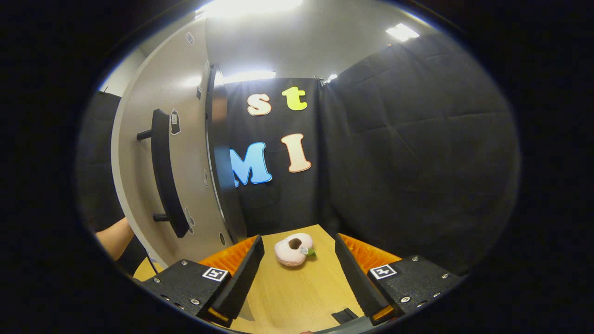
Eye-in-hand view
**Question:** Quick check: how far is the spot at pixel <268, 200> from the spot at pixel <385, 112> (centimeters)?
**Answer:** About 88.8 centimeters.

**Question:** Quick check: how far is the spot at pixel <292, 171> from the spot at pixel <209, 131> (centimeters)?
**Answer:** About 64.0 centimeters.

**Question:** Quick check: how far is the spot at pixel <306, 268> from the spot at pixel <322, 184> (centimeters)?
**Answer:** About 61.7 centimeters.

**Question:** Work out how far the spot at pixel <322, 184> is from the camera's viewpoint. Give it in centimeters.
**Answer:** 96.9 centimeters or so.

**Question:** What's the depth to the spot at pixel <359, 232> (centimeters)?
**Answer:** About 75.3 centimeters.

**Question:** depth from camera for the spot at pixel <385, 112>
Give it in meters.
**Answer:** About 0.614 meters from the camera.

